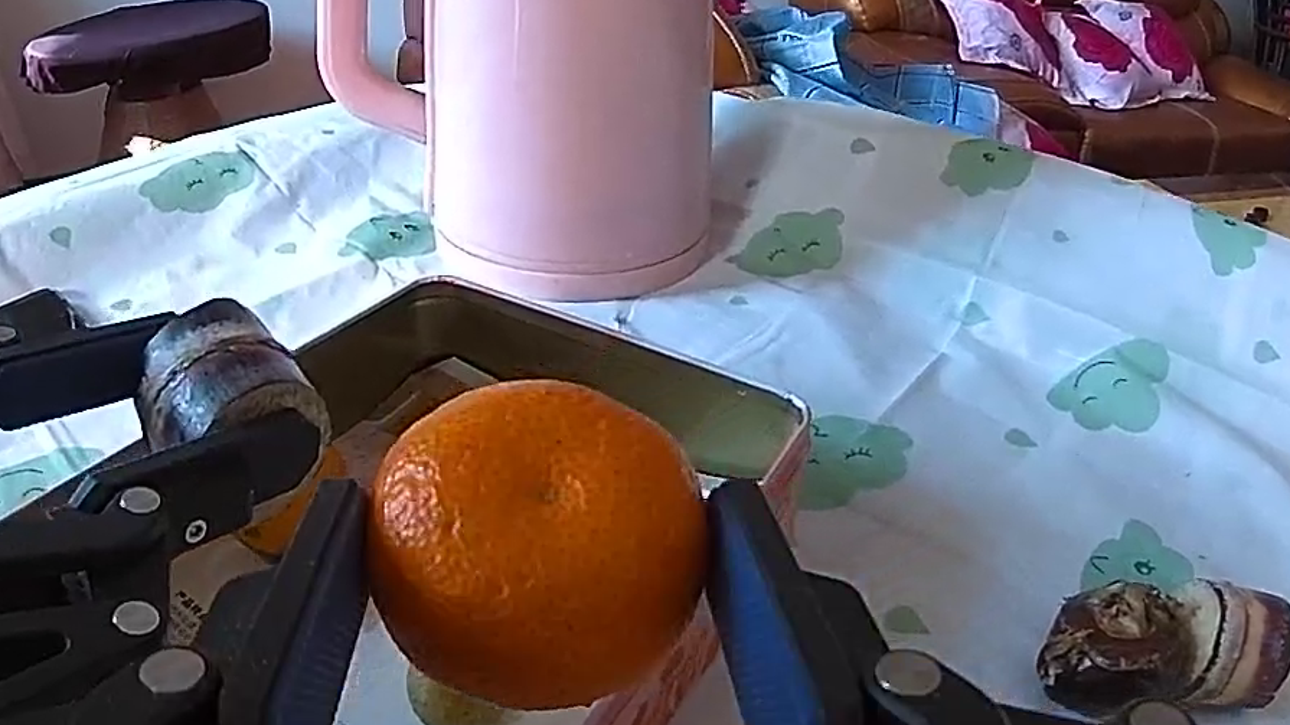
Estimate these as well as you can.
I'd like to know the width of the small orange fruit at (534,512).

43 millimetres

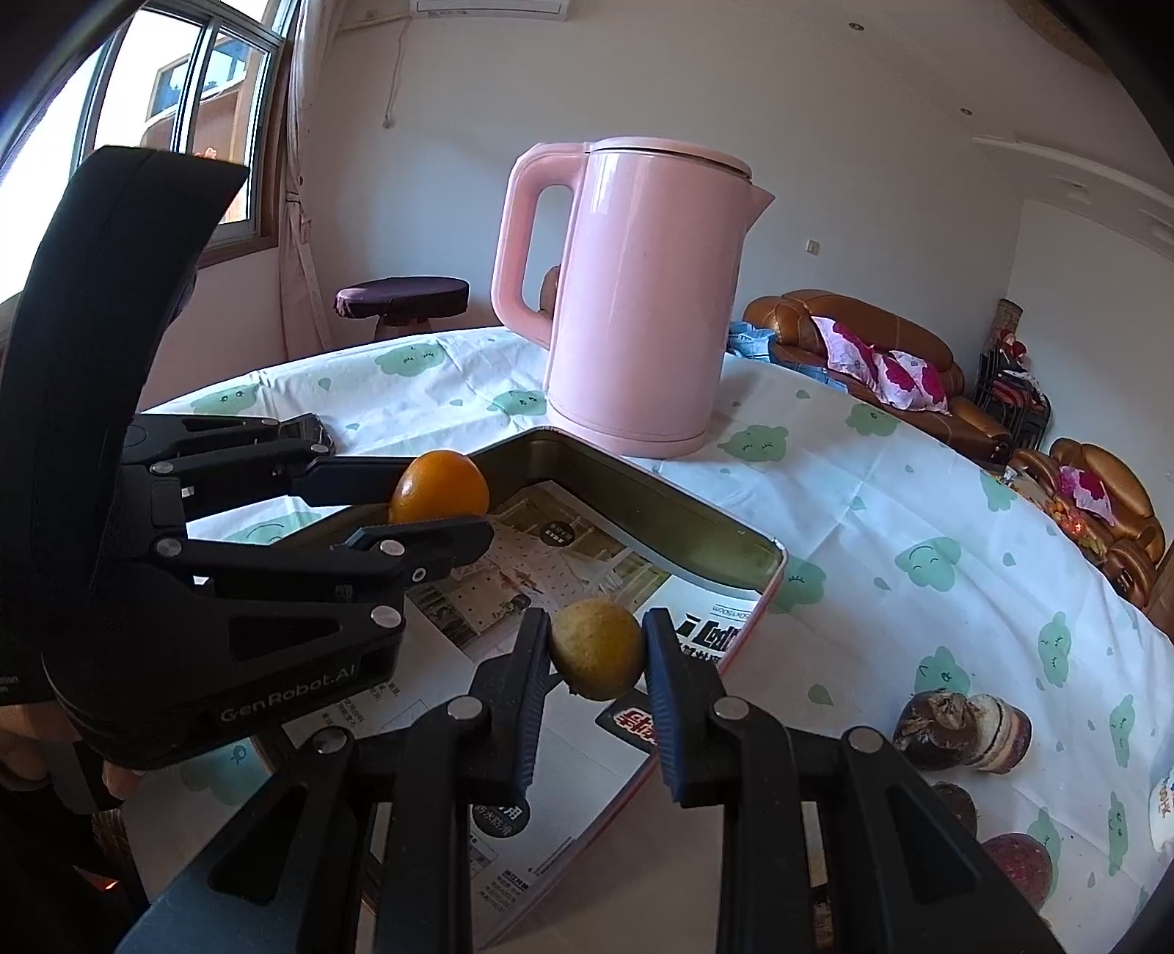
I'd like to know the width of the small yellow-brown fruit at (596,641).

23 millimetres

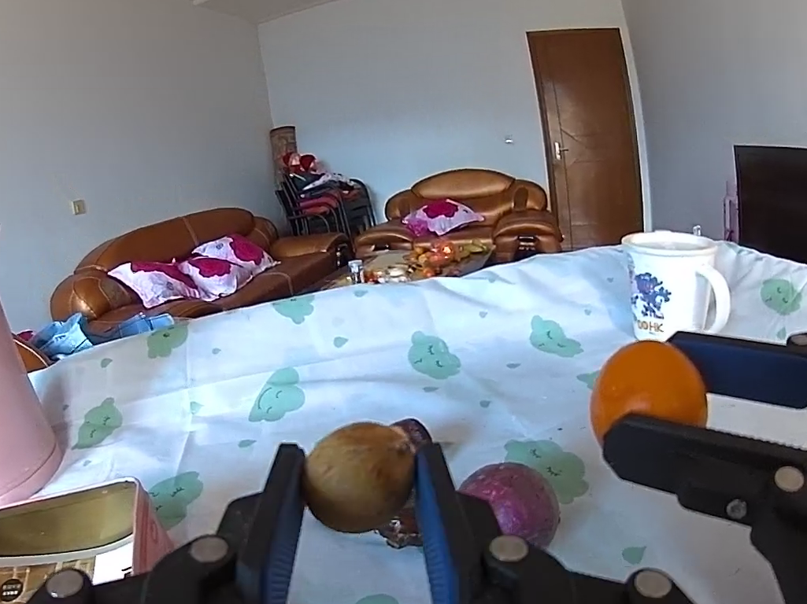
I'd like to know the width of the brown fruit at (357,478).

25 millimetres

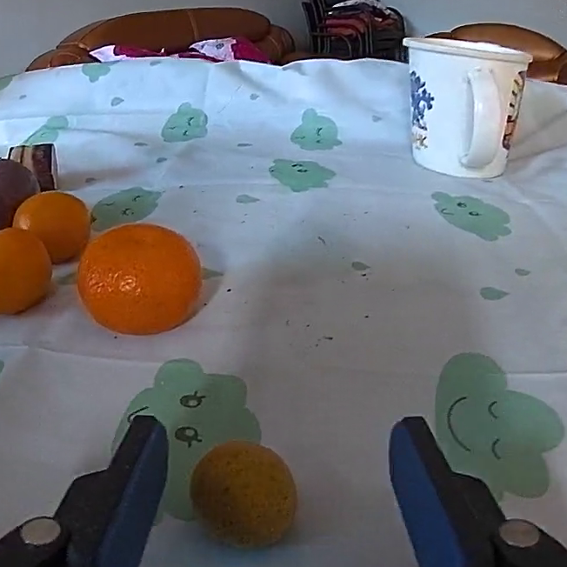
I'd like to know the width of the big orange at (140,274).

47 millimetres

